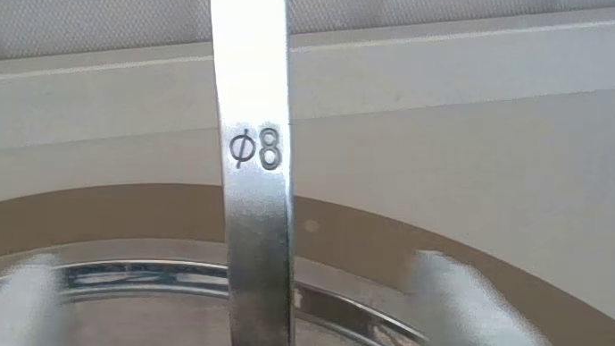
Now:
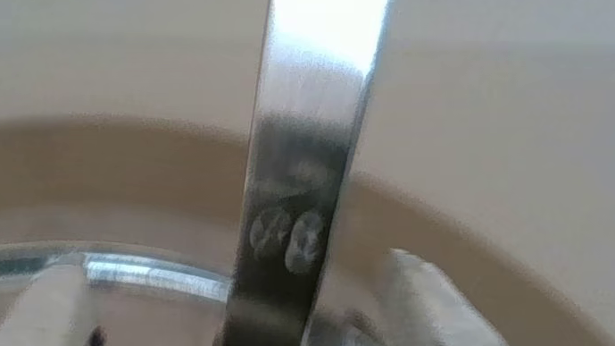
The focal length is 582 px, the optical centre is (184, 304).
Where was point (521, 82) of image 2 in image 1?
[411, 137]
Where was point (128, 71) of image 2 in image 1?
[122, 161]
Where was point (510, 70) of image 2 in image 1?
[401, 131]
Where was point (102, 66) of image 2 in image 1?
[101, 160]
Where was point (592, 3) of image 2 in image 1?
[445, 81]
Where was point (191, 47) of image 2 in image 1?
[166, 142]
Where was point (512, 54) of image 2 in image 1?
[401, 122]
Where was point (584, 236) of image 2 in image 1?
[480, 220]
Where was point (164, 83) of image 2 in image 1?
[149, 165]
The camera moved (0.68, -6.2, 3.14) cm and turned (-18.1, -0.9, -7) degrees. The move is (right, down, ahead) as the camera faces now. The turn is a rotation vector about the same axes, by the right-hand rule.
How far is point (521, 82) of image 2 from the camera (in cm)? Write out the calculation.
Match in image 1: (411, 137)
Lens distortion: small
Corrected for the turn = (411, 137) rotated by (18.1, 0.9, 7) degrees = (491, -55)
Shift in y = -55 - 82 = -137 px
Pixels from centre = -55 - 304 = -359 px
Depth = (focal length × move down - pixels from centre × move ahead) / shift = (582 × (-6.2) - (-359) × 3.14) / (-137) = (-3608.4 - (-1127.26)) / (-137) = -2481.14 / (-137) = 18.1 cm
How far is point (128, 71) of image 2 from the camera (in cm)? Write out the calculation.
Match in image 1: (122, 161)
Lens distortion: small
Corrected for the turn = (122, 161) rotated by (18.1, 0.9, 7) degrees = (156, -65)
Shift in y = -65 - 71 = -136 px
Pixels from centre = -65 - 304 = -369 px
Depth = (focal length × move down - pixels from centre × move ahead) / shift = (582 × (-6.2) - (-369) × 3.14) / (-136) = (-3608.4 - (-1158.66)) / (-136) = -2449.74 / (-136) = 18.0 cm
